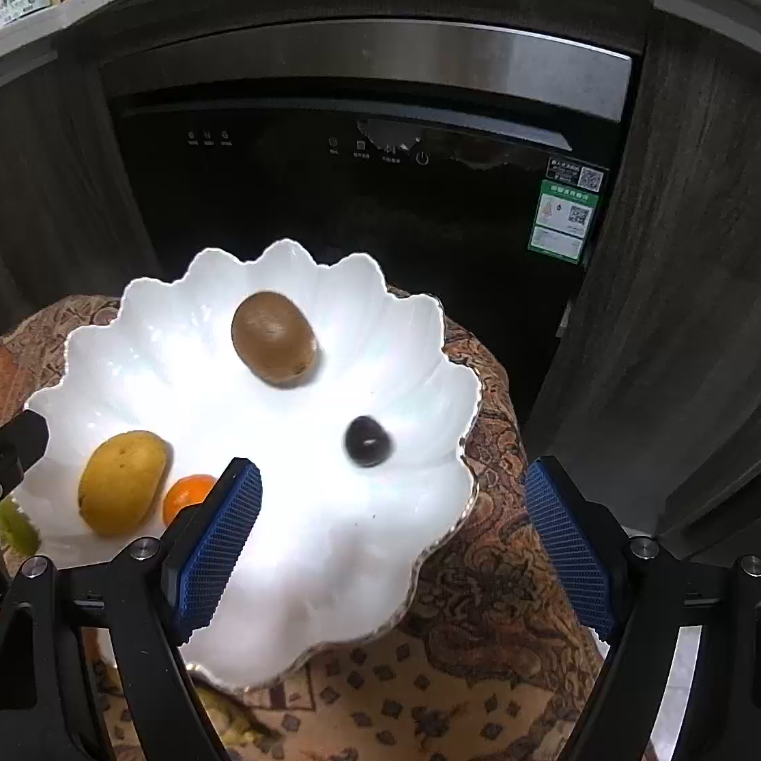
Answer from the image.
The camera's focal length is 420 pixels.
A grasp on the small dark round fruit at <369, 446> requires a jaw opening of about 0.026 metres.
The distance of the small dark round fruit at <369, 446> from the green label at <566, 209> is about 0.226 metres.
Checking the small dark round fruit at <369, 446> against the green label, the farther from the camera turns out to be the green label.
